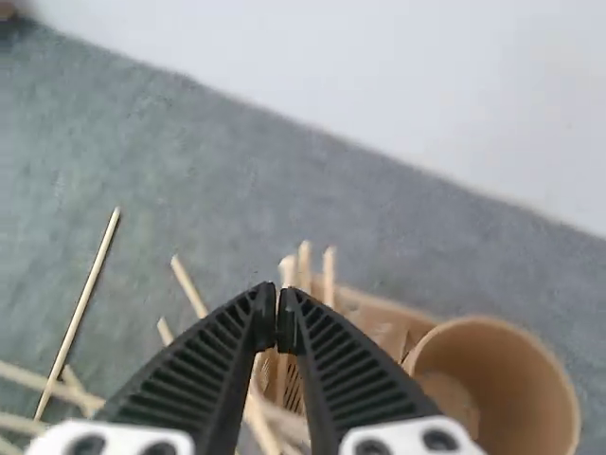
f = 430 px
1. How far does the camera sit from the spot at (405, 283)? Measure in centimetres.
41.4 centimetres
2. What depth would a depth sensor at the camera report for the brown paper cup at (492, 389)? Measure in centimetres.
25.0 centimetres
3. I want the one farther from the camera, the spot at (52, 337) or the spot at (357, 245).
The spot at (357, 245)
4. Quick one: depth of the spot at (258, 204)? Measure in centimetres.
43.6 centimetres
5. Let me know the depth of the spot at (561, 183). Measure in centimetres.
43.1 centimetres
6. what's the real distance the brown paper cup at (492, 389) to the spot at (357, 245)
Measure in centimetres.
20.2 centimetres
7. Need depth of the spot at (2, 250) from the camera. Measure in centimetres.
38.0 centimetres
